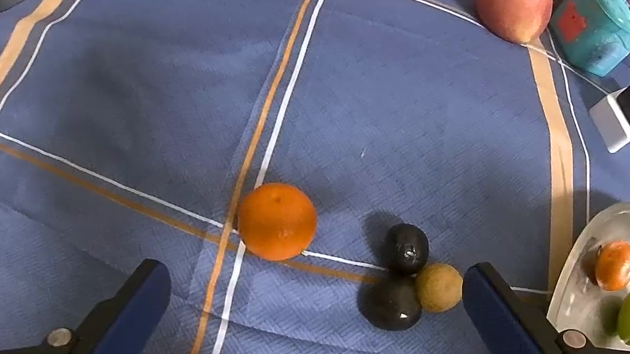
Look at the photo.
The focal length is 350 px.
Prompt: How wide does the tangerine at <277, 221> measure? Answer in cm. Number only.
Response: 3.5

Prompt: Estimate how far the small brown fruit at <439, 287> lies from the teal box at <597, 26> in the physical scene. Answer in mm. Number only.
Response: 296

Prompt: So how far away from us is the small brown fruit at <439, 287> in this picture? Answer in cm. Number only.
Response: 15.4

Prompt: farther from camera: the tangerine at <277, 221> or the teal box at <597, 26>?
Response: teal box

